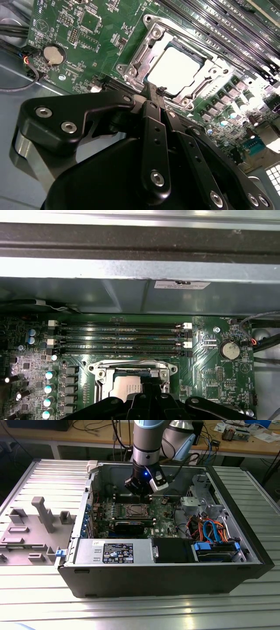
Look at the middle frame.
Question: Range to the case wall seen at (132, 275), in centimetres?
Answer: 6 cm.

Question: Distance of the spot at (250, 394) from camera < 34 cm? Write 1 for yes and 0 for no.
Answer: 1

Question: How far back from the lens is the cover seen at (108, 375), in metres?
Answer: 0.19 m.

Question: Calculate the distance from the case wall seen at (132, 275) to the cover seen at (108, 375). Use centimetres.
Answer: 16 cm.

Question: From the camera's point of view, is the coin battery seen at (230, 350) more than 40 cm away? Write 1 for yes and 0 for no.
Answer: 0

